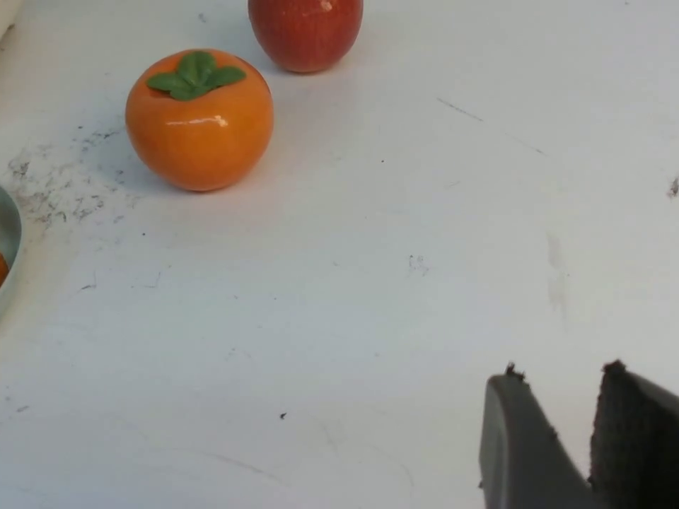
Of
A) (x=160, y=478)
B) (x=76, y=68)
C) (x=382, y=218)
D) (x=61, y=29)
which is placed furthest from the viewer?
(x=61, y=29)

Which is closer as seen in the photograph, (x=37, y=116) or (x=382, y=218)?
(x=382, y=218)

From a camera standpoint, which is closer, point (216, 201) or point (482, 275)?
point (482, 275)

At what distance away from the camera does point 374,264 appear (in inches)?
12.69

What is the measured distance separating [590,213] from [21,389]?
29.1 cm

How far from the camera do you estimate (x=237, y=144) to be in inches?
13.47

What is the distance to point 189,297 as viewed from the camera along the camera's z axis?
1.012 feet

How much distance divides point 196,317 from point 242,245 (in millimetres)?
54

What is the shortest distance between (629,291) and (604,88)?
20.0 centimetres

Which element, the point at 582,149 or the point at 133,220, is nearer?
the point at 133,220

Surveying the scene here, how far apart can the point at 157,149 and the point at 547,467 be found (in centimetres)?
29.5

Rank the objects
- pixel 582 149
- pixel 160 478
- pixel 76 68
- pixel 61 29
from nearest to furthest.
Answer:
1. pixel 160 478
2. pixel 582 149
3. pixel 76 68
4. pixel 61 29

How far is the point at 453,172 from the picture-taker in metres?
0.38

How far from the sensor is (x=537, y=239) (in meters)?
0.33

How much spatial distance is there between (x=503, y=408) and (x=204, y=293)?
0.759ft

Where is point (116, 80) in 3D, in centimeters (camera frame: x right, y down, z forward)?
(-16.9, -13.2, 48.2)

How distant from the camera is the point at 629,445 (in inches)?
3.81

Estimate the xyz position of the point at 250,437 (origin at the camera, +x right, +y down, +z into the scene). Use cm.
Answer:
(-3.5, 7.2, 24.9)

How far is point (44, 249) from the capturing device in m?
0.34

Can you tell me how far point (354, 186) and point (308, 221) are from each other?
0.131 ft

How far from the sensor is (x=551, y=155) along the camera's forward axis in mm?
390

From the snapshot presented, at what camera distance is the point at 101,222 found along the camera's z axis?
354 mm

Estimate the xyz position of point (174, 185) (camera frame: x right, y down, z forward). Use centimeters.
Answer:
(-9.8, -4.1, 37.8)
